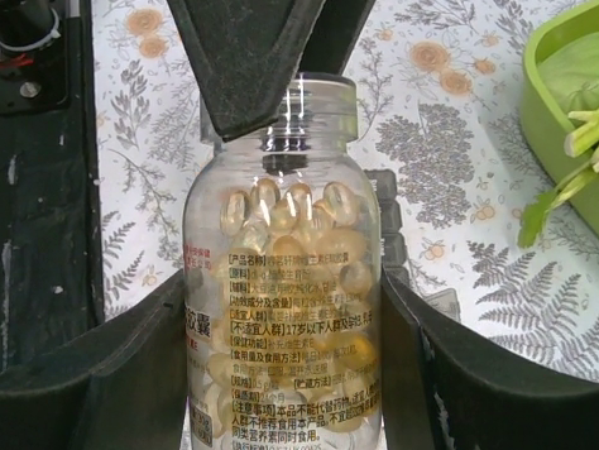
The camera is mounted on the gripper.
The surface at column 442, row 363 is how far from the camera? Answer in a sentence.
The surface at column 442, row 363 has a depth from the camera of 8.2 cm.
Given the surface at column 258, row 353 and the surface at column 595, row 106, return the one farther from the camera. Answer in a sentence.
Given the surface at column 258, row 353 and the surface at column 595, row 106, the farther one from the lens is the surface at column 595, row 106.
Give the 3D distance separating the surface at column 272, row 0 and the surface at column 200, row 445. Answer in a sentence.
Measured point to point, the surface at column 272, row 0 and the surface at column 200, row 445 are 10.1 cm apart.
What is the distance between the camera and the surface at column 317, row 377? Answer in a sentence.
The surface at column 317, row 377 appears at a camera distance of 10.9 cm.
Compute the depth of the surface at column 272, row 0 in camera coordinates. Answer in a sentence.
The surface at column 272, row 0 lies at roughly 9.9 cm from the camera.
